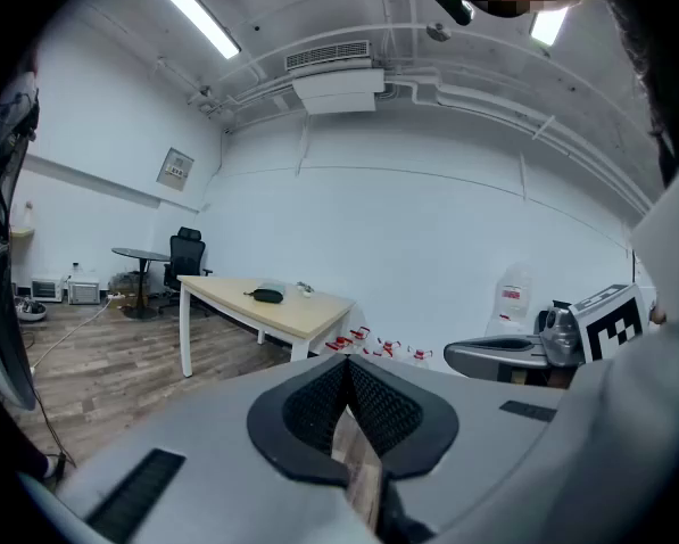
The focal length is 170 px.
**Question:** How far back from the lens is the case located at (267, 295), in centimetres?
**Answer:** Approx. 88.1 centimetres.

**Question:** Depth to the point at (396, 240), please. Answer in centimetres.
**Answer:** Approx. 156.3 centimetres.

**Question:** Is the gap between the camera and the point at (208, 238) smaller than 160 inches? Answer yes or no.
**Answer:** Yes.

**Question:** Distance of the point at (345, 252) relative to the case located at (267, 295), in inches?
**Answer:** Approx. 38.8 inches.

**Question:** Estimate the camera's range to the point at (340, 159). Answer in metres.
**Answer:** Approx. 1.772 metres.

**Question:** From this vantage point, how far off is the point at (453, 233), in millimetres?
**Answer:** Approx. 1411 millimetres.

